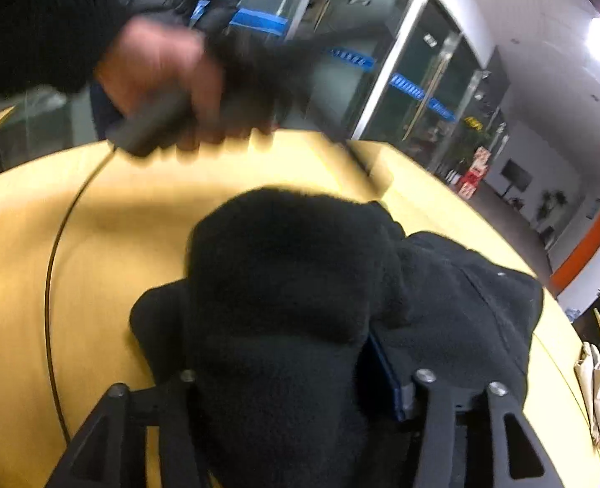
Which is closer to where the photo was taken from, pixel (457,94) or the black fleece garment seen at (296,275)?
black fleece garment seen at (296,275)
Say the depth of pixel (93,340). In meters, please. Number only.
0.121
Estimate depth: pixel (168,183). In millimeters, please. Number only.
271
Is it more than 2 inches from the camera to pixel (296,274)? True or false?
True
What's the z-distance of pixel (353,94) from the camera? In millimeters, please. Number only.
2143
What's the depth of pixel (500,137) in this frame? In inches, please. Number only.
175.1
